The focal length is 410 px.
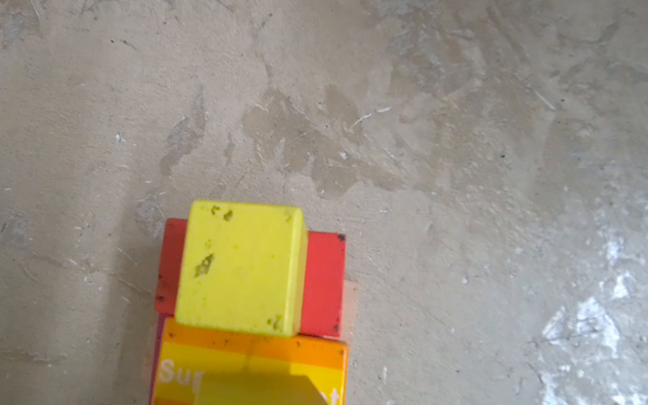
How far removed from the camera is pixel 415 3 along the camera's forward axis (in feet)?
0.65

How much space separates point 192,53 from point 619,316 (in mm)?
202

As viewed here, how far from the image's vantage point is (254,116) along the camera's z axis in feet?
0.62

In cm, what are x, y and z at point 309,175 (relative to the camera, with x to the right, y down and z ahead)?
(-0.8, -1.1, 18.1)

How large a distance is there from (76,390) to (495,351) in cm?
17.0

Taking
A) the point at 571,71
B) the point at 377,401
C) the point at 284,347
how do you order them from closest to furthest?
1. the point at 284,347
2. the point at 377,401
3. the point at 571,71

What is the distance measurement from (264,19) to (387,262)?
0.398 feet

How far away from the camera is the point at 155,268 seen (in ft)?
0.57

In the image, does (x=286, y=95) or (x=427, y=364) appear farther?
(x=286, y=95)

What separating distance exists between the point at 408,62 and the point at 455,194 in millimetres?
58

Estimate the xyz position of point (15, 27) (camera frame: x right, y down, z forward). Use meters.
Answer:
(-0.169, -0.090, 0.205)

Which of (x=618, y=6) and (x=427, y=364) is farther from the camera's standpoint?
(x=618, y=6)

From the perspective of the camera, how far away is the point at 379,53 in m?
0.19

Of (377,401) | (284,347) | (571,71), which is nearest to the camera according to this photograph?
(284,347)

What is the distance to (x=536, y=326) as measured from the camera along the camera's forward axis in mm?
166

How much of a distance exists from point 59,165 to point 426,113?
17.3 centimetres

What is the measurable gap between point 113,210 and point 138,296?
0.131ft

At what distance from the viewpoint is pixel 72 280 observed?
172 millimetres

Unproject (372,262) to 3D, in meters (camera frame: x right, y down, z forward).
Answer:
(0.018, 0.023, 0.172)

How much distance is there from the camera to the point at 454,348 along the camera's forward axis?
0.538 feet

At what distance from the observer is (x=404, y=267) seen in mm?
171

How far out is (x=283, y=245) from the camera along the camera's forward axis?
99mm

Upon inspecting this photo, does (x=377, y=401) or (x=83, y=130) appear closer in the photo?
(x=377, y=401)
